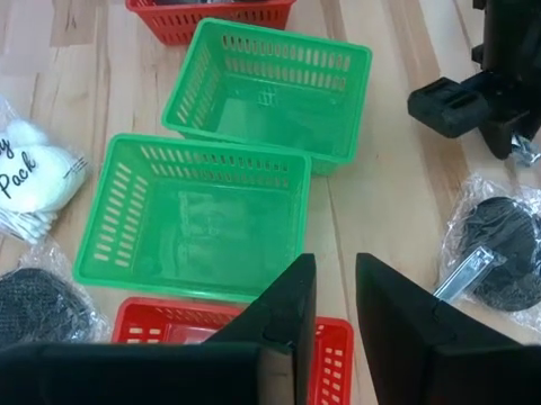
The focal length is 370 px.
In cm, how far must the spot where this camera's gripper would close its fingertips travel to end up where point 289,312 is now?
4.4

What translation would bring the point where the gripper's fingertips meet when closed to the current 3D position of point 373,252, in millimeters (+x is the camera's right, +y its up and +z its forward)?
(67, -23, 196)

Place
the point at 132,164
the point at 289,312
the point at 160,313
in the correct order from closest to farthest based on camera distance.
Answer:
1. the point at 289,312
2. the point at 160,313
3. the point at 132,164

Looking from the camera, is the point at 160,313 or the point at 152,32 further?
the point at 152,32

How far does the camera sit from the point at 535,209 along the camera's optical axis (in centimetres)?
30.4

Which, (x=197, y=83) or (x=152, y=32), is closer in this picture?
(x=197, y=83)

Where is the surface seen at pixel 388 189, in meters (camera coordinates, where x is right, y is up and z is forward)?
(0.107, 0.012, 0.322)

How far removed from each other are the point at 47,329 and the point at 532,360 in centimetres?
33.2

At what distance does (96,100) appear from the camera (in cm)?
37.1

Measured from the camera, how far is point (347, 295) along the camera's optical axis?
0.293 m

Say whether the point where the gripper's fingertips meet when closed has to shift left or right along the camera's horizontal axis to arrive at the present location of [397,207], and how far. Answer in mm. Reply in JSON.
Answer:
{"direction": "right", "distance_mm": 92}

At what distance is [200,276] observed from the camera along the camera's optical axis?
305mm

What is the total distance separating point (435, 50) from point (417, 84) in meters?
0.051

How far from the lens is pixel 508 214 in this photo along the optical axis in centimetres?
29.3

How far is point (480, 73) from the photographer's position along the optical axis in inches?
10.80

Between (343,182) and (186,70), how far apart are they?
163 millimetres

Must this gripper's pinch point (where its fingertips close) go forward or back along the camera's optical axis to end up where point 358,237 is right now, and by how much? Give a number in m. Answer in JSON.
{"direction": "forward", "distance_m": 0.201}

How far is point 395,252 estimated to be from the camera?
30.3 centimetres

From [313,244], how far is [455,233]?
12.4 cm

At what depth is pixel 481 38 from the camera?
37.3 cm

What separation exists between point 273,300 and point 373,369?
33 mm

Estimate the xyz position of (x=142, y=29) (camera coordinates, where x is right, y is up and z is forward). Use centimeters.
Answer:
(-13.3, 18.2, 39.8)

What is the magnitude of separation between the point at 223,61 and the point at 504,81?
0.246 metres

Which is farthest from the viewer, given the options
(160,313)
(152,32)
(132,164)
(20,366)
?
(152,32)

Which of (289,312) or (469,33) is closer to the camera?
(289,312)

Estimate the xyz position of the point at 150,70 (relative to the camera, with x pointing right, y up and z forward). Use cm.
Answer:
(-12.0, 13.3, 38.0)

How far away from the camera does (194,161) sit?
305mm
